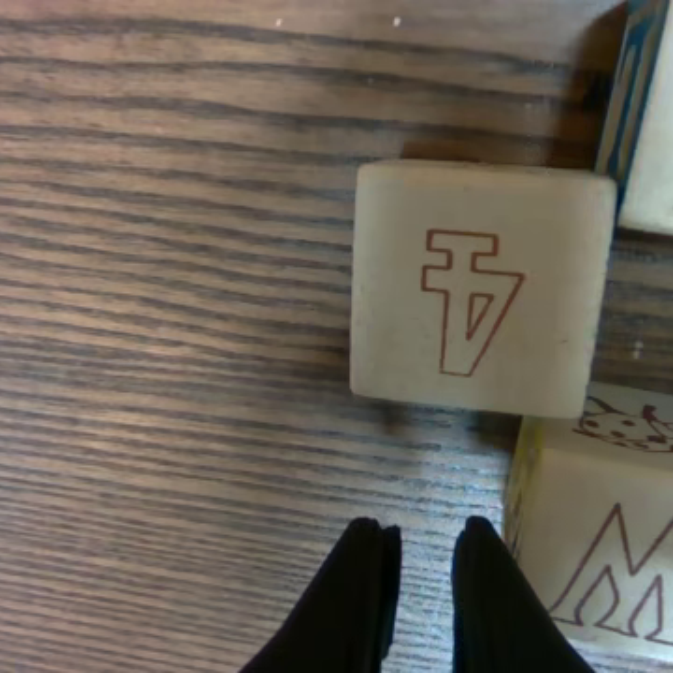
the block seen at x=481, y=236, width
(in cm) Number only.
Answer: 2.9
